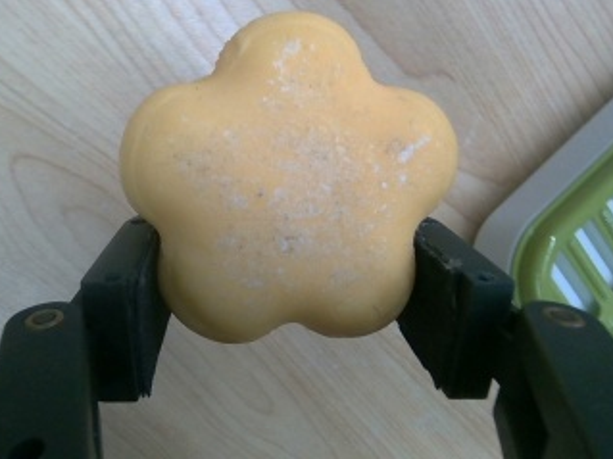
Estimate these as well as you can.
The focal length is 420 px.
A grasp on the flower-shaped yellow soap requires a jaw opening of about 60 mm.
